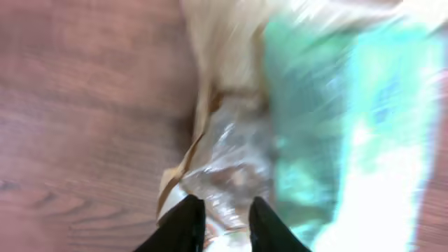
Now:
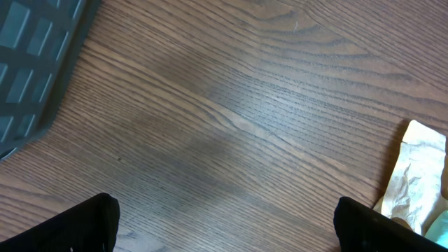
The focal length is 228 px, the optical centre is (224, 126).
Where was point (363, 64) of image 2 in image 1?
out of view
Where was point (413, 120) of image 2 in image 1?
out of view
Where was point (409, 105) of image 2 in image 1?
out of view
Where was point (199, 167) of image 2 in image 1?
[33, 80]
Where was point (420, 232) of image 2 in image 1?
[443, 105]
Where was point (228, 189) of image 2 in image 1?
[88, 103]
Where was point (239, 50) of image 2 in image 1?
out of view
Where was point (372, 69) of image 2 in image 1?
out of view
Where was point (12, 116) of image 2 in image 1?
out of view
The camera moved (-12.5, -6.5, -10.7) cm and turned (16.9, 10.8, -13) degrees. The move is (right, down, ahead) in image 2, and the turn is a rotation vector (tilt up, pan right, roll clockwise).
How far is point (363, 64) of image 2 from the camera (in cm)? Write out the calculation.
Same point in image 1: out of view, so can't triangulate
Depth by eye ≈ 24.2 cm
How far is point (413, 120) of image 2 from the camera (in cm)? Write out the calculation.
Same point in image 1: out of view, so can't triangulate
Depth by eye ≈ 24.7 cm
